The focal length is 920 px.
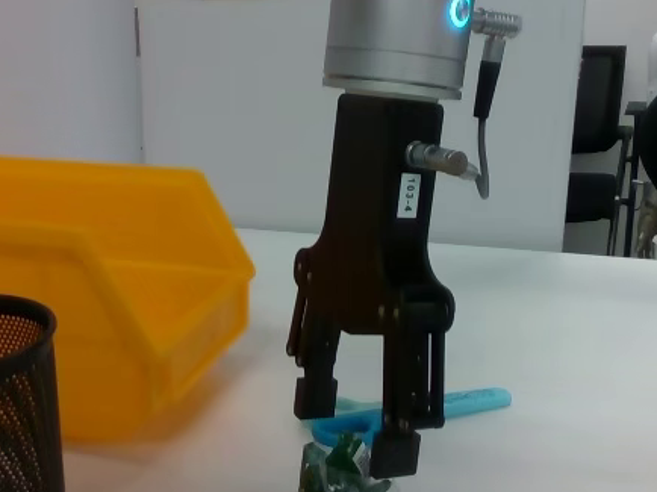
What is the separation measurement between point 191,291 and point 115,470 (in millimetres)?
135

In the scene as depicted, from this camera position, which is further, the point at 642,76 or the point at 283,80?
the point at 642,76

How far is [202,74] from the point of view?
86.3 centimetres

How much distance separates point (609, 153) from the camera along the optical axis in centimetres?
265.9

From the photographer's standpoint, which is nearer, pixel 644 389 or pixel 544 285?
pixel 644 389

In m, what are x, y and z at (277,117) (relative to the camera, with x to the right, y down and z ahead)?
(-0.047, -0.120, 0.855)

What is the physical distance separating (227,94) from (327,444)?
0.47 meters

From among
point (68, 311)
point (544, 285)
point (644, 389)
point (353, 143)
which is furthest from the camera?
point (544, 285)

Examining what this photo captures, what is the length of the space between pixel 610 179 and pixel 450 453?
222.3cm

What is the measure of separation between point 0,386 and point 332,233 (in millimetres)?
135

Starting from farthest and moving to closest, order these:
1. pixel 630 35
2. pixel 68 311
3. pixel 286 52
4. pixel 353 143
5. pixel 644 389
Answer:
pixel 630 35 > pixel 286 52 > pixel 644 389 > pixel 68 311 > pixel 353 143

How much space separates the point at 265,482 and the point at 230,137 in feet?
1.59

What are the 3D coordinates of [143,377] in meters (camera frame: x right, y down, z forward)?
(-0.089, 0.064, 0.444)

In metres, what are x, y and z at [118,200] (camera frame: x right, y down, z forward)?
(-0.128, -0.028, 0.561)

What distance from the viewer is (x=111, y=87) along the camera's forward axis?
0.83 metres

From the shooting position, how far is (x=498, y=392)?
52.4 centimetres

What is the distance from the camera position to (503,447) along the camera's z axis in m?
0.48

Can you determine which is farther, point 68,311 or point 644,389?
point 644,389

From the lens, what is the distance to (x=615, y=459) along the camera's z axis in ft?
1.53

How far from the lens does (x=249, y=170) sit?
87.7 centimetres

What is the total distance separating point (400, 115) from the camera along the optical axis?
0.33m

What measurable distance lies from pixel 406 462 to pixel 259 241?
491 millimetres

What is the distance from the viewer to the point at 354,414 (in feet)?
1.61
